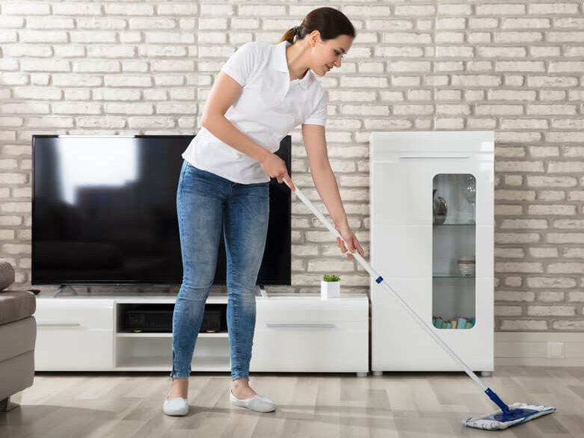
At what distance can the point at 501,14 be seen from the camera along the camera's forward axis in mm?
3163

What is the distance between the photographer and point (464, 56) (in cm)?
317

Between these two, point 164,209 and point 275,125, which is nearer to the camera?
point 275,125

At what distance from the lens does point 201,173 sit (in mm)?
2074

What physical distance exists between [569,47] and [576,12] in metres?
0.18

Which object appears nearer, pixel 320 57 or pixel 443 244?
pixel 320 57

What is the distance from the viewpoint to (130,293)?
313cm

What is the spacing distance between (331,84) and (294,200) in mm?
628

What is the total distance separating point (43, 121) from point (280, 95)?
5.70ft

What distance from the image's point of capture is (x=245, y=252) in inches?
85.4

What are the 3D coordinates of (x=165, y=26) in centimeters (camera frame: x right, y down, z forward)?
(-66, -100, 322)

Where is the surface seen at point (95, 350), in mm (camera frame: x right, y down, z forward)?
(-894, 600, 2811)

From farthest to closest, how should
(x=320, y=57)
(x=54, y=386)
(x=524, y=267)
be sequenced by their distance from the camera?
(x=524, y=267) > (x=54, y=386) > (x=320, y=57)

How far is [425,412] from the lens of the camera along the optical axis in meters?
2.19

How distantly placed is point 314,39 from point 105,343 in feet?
5.58

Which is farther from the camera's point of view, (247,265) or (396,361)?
(396,361)

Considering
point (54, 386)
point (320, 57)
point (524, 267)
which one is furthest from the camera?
point (524, 267)

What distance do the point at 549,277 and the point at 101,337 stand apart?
222cm

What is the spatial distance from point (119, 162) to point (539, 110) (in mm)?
2132

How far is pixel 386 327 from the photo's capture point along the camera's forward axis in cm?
285

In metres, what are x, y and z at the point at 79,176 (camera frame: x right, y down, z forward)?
(-1.04, -0.21, 3.02)

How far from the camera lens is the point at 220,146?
205 centimetres

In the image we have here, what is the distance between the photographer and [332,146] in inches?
125
